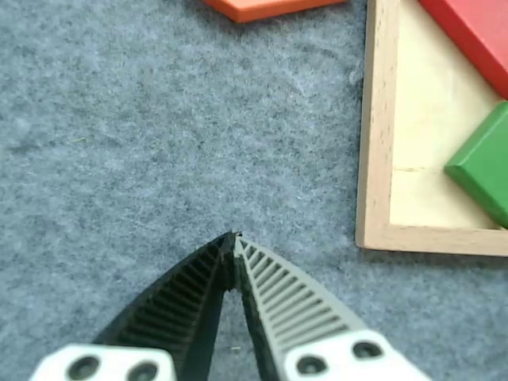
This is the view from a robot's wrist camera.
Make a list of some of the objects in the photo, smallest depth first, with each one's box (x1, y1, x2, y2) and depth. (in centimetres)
green block: [444, 102, 508, 228], 12.9 cm
red block: [419, 0, 508, 99], 13.2 cm
wooden tray: [356, 0, 508, 256], 13.8 cm

